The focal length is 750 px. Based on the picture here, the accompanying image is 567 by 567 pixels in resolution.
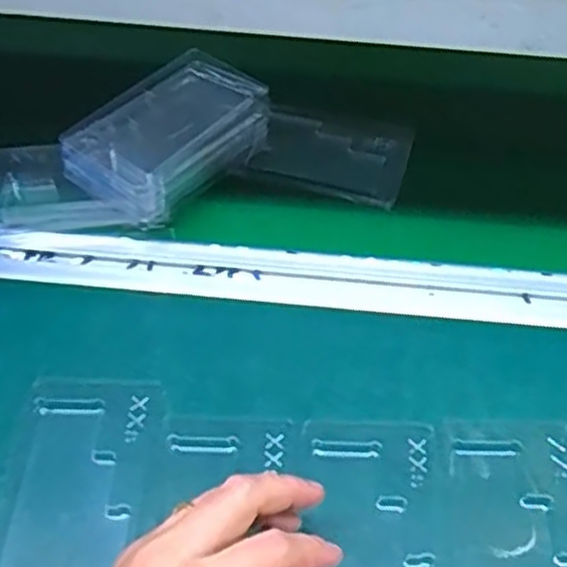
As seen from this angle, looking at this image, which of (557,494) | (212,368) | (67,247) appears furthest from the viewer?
(67,247)

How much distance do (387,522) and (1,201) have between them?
325 mm

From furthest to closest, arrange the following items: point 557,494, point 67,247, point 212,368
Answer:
point 67,247 > point 212,368 > point 557,494

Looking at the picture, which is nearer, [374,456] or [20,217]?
[374,456]

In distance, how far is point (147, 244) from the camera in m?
0.520

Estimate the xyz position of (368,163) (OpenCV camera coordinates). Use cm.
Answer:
(6.3, -9.0, 55.1)

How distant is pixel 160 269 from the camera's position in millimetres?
507

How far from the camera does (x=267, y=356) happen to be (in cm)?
45.9

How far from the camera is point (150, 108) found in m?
0.520

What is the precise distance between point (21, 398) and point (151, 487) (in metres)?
0.091

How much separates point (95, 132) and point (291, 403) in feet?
0.716

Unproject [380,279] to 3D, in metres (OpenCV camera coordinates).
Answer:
(0.065, -0.003, 0.501)

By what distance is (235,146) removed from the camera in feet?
1.714

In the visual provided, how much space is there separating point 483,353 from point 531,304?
56mm

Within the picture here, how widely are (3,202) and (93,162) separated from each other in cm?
6.7

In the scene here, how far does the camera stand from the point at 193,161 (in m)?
0.503

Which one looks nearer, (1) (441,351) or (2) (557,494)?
(2) (557,494)

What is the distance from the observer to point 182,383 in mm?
442

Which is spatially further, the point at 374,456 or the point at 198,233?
the point at 198,233

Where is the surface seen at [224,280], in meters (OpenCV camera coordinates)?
(-0.038, -0.003, 0.503)

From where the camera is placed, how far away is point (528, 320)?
484mm

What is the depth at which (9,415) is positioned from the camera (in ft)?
1.425

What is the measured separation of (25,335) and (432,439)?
0.243m
